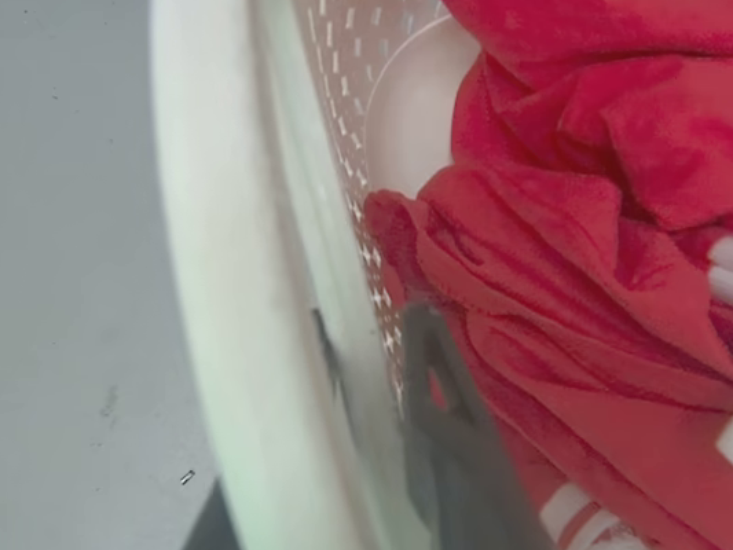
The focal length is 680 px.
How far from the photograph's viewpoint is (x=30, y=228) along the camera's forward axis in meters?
0.460

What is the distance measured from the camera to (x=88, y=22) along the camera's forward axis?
47.3 cm

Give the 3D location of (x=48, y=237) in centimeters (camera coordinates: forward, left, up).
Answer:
(45.9, 21.4, 2.6)

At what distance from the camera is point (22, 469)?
1.449 feet

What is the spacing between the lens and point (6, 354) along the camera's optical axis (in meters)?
0.451

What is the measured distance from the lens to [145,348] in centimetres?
44.7

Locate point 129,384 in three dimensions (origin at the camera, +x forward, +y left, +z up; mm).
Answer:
(445, 155, -71)

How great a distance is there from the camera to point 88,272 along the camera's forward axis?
455 millimetres

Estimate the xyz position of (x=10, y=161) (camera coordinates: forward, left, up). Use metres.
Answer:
(0.466, 0.244, 0.078)

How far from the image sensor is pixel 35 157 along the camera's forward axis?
18.35 inches

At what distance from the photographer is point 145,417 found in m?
0.441

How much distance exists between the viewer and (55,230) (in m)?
0.459
